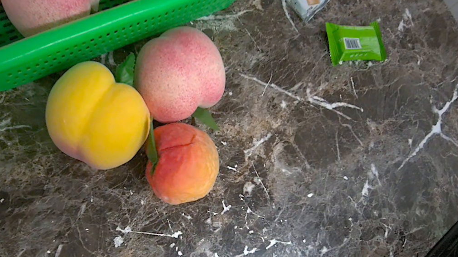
**Question:** Does the yellow-orange peach near (182, 179) measure wider than 0.12 metres across? Write 1 for yes and 0 for no.
**Answer:** 0

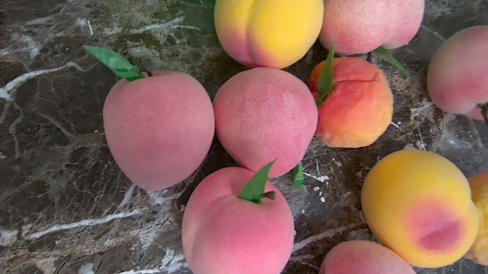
**Question:** Does the pink peach near (263, 103) measure wider than 0.05 metres across? Write 1 for yes and 0 for no.
**Answer:** 1

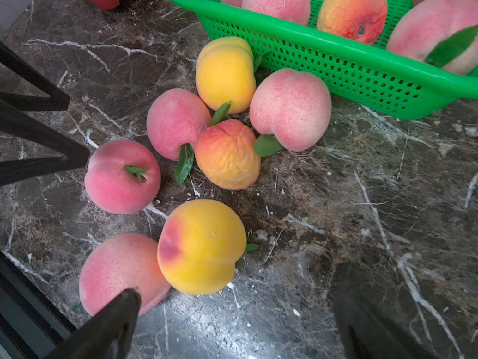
**Question:** Does the yellow peach near (202, 239) measure wider than 0.039 metres across? Write 1 for yes and 0 for no.
**Answer:** 1

